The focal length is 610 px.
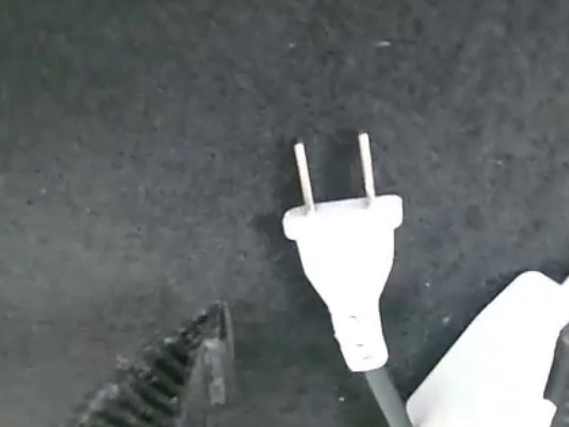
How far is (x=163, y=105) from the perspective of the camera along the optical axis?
0.124m

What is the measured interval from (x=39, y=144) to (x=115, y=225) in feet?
0.074

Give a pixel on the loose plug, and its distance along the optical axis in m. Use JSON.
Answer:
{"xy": [343, 250], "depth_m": 0.129}

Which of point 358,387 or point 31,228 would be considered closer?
point 31,228

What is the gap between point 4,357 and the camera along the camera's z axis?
0.143 meters

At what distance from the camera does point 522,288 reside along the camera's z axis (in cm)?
14.9

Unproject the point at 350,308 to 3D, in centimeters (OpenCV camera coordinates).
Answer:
(1.4, 2.1, 13.5)

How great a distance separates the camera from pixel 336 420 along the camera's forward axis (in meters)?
0.163

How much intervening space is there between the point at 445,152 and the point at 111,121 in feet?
0.232

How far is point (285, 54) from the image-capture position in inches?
4.84

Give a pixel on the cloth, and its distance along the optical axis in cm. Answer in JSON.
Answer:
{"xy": [60, 58], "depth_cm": 11.9}

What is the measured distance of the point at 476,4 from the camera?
123 millimetres

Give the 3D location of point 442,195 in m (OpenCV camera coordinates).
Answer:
(0.036, -0.004, 0.139)

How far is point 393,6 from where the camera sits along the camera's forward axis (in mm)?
122

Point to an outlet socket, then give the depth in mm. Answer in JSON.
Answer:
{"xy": [482, 391], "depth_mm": 156}

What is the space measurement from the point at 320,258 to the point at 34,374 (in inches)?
2.96

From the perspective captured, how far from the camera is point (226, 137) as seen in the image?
0.128 m

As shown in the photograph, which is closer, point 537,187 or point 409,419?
point 537,187

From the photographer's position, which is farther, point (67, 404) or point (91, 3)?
point (67, 404)

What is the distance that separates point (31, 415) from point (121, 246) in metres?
0.053
